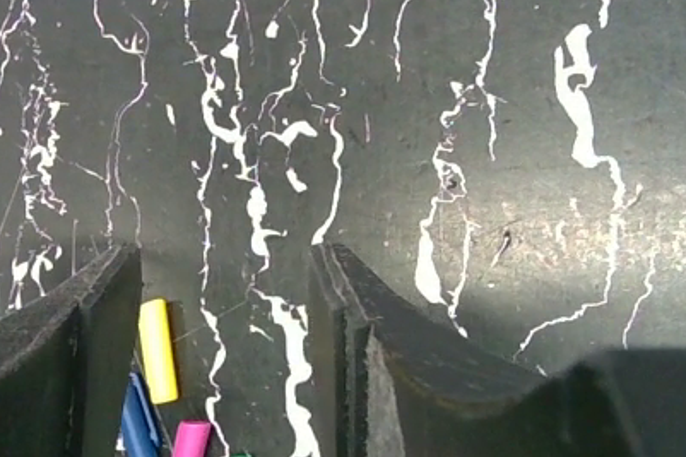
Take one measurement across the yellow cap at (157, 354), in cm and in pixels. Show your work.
True size ≈ 4.1 cm
Edge pixels: (151, 302), (163, 402)
Size in the image = √((163 − 151)² + (402 − 302)²) = 101 px
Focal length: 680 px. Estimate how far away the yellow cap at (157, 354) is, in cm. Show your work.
Depth = focal length × true size / size in the image = 680 × 4.1 / 101 = 27.6 cm
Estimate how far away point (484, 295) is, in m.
0.243
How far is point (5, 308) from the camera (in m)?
0.327
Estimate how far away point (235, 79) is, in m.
0.297
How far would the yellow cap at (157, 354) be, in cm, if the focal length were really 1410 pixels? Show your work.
Depth = focal length × true size / size in the image = 1410 × 4.1 / 101 = 57.2 cm
